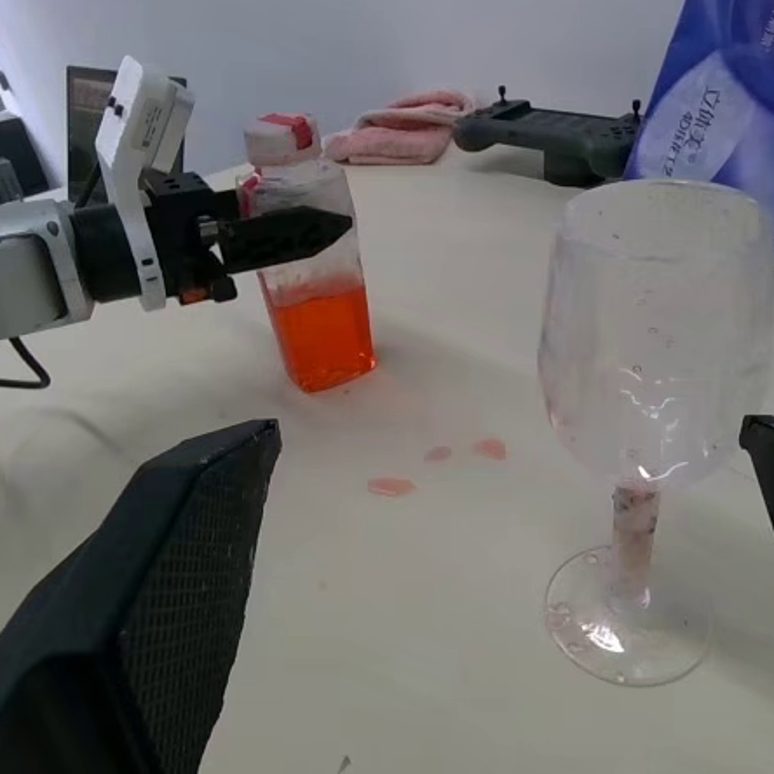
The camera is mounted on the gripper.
(1) In image coordinates, must the bottle move up or down to reach the white cap seen at column 279, row 140?
Solution: up
(2) Do you think the white cap seen at column 279, row 140 is narrow enough for the gripper fingers if they open to 1.8 centimetres?
Solution: no
